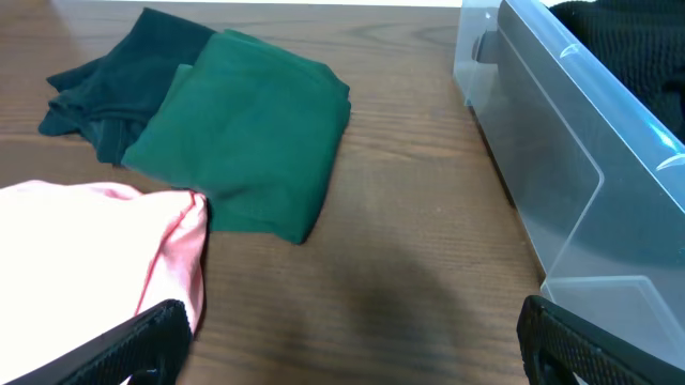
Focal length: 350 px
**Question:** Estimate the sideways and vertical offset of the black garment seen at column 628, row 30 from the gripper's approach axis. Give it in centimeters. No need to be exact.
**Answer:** In gripper coordinates, pointing the fingers straight at the black garment seen at column 628, row 30 calls for a shift of 20 cm right and 7 cm up.

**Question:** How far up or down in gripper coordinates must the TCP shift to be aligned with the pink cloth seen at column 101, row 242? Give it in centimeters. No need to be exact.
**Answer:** The up/down offset of the pink cloth seen at column 101, row 242 from the tool axis, in the gripper's own frame, is 4 cm down.

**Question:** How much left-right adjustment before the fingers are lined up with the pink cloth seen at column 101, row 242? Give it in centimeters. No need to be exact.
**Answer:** Seen from the wrist camera, the pink cloth seen at column 101, row 242 is offset from the fingertips by 14 cm left.

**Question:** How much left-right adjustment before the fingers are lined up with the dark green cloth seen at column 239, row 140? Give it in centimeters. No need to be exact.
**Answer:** Seen from the wrist camera, the dark green cloth seen at column 239, row 140 is offset from the fingertips by 7 cm left.

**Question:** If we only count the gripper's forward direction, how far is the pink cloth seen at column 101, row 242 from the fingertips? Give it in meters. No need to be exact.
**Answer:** The remaining forward travel before the fingers are even with the pink cloth seen at column 101, row 242 is 0.10 m.

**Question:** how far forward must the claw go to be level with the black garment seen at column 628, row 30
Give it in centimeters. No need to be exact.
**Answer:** Counting only the direction the gripper points, the black garment seen at column 628, row 30 is ahead of the jaw tips by 20 cm.

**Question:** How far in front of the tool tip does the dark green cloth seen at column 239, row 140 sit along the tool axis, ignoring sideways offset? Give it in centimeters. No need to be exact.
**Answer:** Along where the gripper points, the separation between its tips and the dark green cloth seen at column 239, row 140 is 16 cm.

